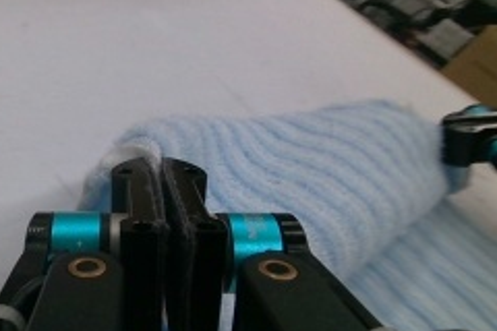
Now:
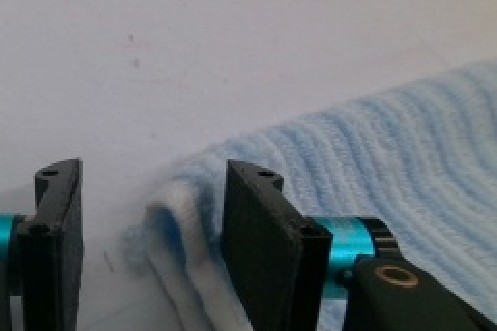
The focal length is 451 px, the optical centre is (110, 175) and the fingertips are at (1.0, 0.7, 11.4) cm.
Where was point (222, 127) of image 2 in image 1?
[55, 130]
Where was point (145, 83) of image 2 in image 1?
out of view
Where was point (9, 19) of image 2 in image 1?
out of view
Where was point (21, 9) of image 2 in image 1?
out of view
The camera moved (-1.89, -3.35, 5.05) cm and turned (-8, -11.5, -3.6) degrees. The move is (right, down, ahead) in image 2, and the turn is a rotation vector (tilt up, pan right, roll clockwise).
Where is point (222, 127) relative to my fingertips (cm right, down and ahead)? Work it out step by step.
Match in image 1: (55, 130)
Lens distortion: small
Corrected for the turn = (55, 130) rotated by (8, 11.5, 3.6) degrees = (151, 65)
Parallax in x = 151 - 222 = -71 px
Pixels from centre = 151 - 110 = 41 px
Depth = (focal length * move right - pixels from centre * move ahead) / parallax = (451 * (-1.89) - 41 * 5.05) / (-71) = (-852.39 - 207.05) / (-71) = -1059.44 / (-71) = 14.9 cm
Right of the camera = (x - centre x) * depth / focal length = (222 - 110) * 14.9 / 451 = 3.7 cm
Down from the camera = (y - centre y) * depth / focal length = (127 - 175) * 14.9 / 451 = -1.6 cm
Offset = (right, down, depth) - fingertips = (3.7, -1.6, 14.9) - (1.0, 0.7, 11.4) = (2.7, -2.3, 3.5) cm
Would the fingertips close on that exact spot? no
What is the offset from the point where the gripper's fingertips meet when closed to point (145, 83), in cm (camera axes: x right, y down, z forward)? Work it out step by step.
Match in image 1: out of view, so can't triangulate
Estimated depth ~ 14.6 cm
Right of the camera = (x - centre x) * depth / focal length = (145 - 110) * 14.6 / 451 = 1.1 cm
Down from the camera = (y - centre y) * depth / focal length = (83 - 175) * 14.6 / 451 = -3.0 cm
Offset = (right, down, depth) - fingertips = (1.1, -3.0, 14.6) - (1.0, 0.7, 11.4) = (0.1, -3.7, 3.2) cm
Would the fingertips close on that exact spot? no
